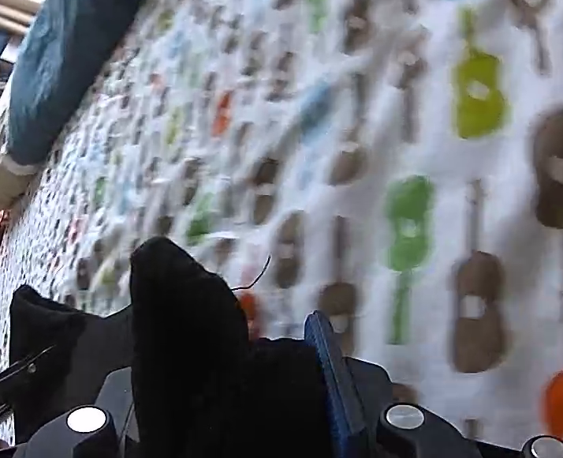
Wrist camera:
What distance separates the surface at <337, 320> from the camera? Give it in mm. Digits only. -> 143
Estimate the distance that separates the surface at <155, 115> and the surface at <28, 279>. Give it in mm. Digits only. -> 491
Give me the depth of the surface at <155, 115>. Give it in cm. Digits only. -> 34.7
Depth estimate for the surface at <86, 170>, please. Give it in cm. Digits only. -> 50.1
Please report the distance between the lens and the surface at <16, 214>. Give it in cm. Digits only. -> 112.0
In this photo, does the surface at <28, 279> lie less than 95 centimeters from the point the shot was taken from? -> yes
